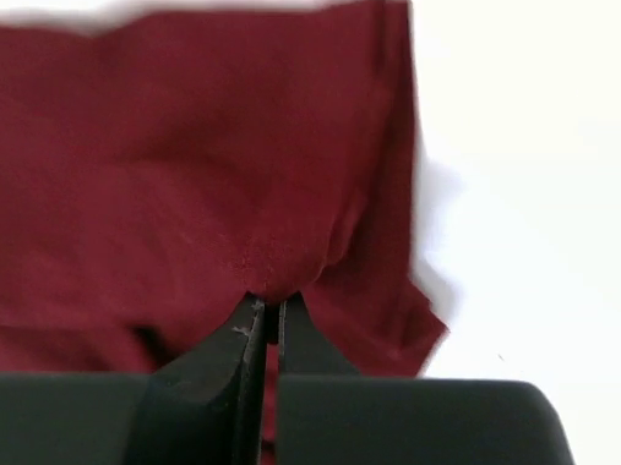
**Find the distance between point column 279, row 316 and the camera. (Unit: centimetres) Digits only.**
11.2

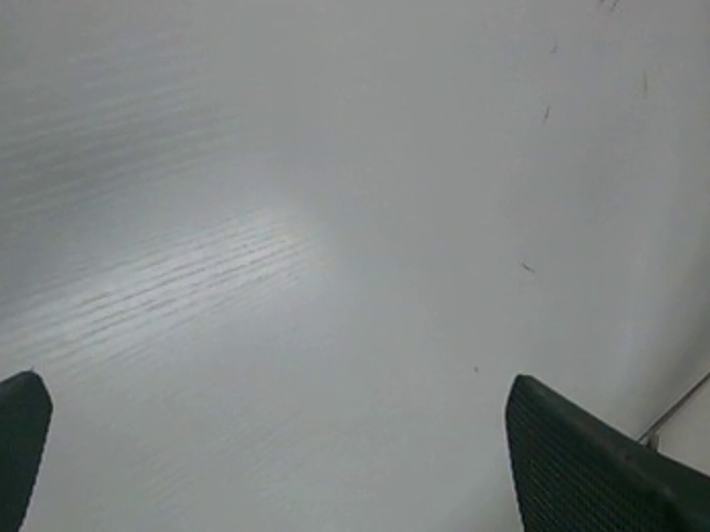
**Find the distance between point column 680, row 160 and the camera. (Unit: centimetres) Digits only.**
63.5

